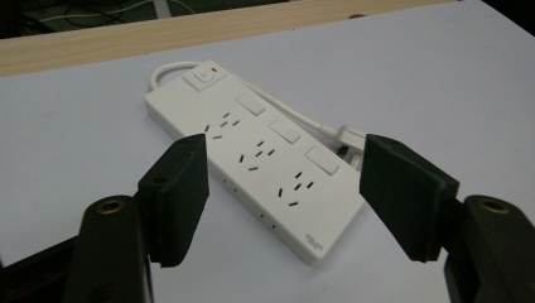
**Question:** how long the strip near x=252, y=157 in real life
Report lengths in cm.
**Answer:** 21.5 centimeters.

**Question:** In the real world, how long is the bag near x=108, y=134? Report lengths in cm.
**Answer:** I don't see the bag anywhere in the frame.

